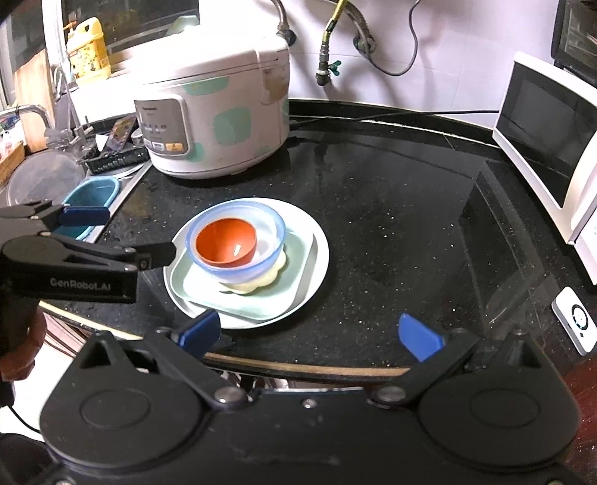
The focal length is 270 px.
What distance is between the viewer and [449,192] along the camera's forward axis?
0.425 m

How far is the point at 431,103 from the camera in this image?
1.853 feet

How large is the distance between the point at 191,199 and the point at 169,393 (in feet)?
1.284

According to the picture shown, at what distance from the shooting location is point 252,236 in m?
0.280

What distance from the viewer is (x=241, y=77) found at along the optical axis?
308 mm

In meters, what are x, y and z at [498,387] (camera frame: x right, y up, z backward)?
(0.046, -0.034, -0.049)

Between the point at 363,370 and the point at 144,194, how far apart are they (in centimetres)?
42.4

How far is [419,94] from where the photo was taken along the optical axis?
55.3 centimetres

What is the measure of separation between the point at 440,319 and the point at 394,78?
0.533 metres

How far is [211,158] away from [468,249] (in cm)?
38.3

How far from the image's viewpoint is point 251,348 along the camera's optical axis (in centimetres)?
24.9

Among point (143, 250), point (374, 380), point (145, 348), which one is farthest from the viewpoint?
point (374, 380)

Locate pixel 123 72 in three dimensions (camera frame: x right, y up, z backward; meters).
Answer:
(-0.538, 0.501, -0.566)

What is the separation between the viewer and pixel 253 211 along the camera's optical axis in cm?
30.0

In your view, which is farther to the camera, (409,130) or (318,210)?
(409,130)

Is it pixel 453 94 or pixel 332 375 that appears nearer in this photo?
pixel 332 375

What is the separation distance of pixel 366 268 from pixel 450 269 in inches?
4.34

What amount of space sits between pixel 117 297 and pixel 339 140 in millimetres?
491

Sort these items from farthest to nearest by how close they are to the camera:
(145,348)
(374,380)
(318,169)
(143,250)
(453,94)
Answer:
1. (453,94)
2. (318,169)
3. (374,380)
4. (143,250)
5. (145,348)

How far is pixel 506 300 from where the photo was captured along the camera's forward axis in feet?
0.931

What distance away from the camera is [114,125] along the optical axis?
55.4 centimetres

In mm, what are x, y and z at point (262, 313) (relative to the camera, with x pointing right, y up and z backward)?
(-43, -66, -261)

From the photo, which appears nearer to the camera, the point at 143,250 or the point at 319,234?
the point at 143,250
